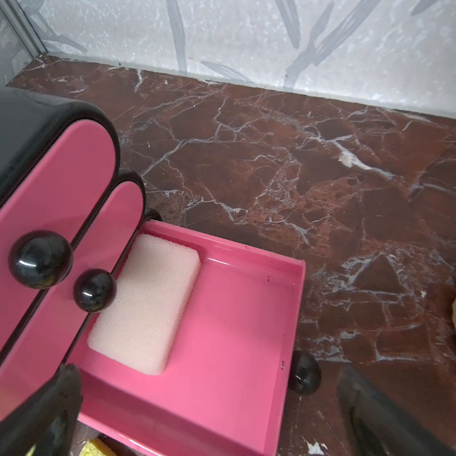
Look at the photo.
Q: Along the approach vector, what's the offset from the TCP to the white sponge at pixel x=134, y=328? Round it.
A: approx. 11cm
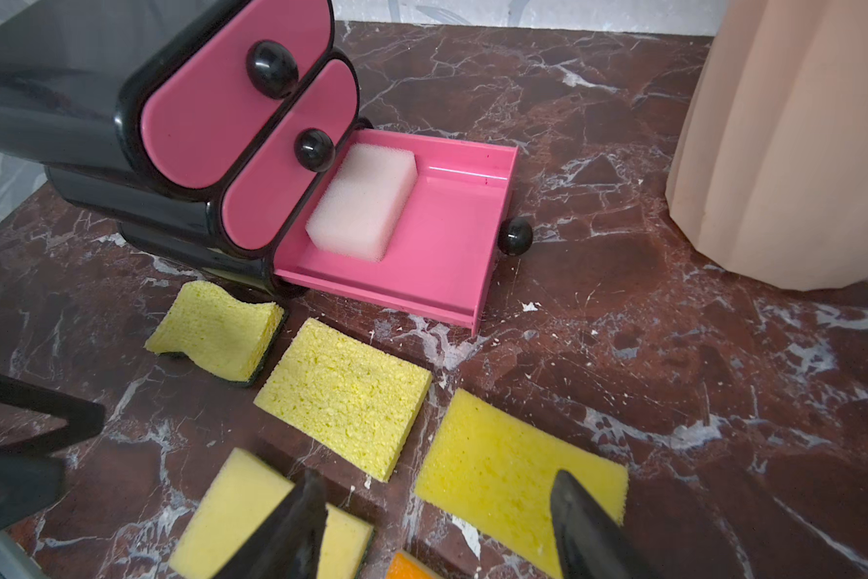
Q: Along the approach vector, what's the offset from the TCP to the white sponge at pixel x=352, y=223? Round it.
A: approx. 23cm
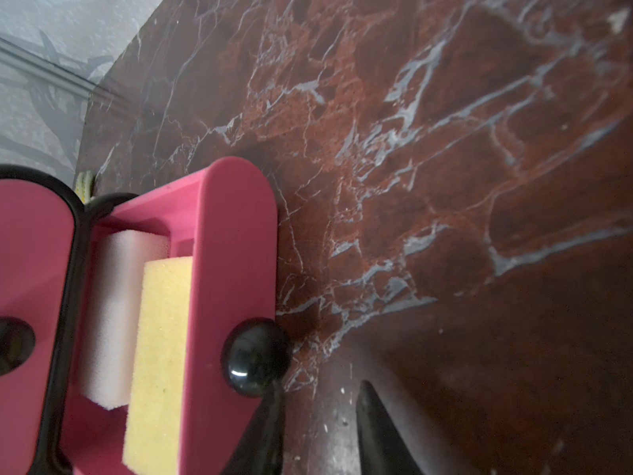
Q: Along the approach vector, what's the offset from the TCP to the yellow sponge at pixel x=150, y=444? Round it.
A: approx. 2cm
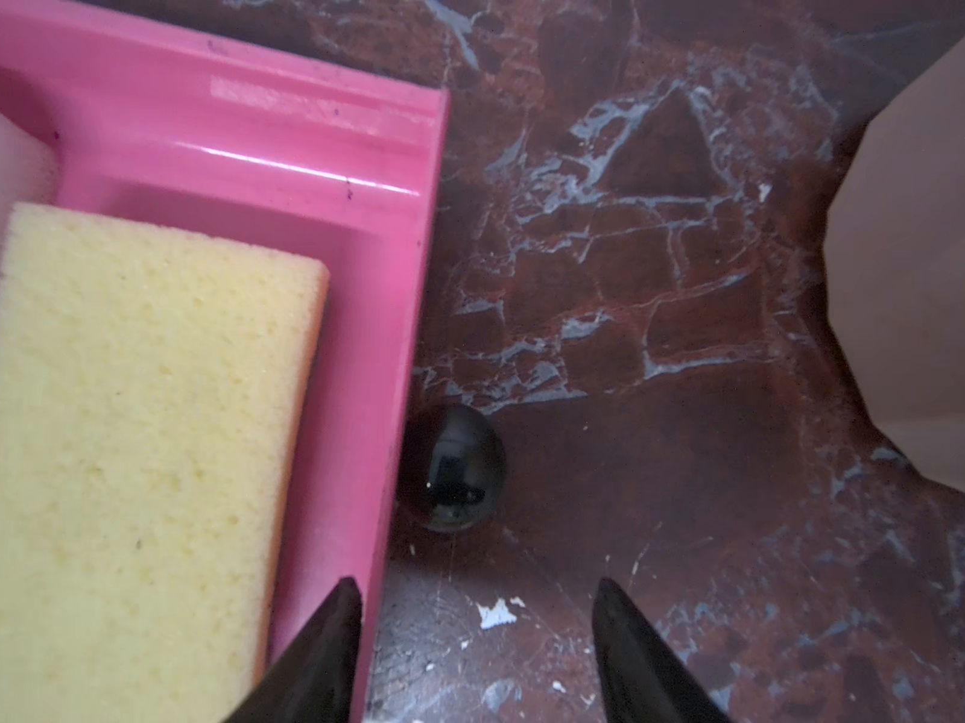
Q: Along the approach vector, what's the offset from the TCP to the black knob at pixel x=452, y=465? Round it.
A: approx. 3cm
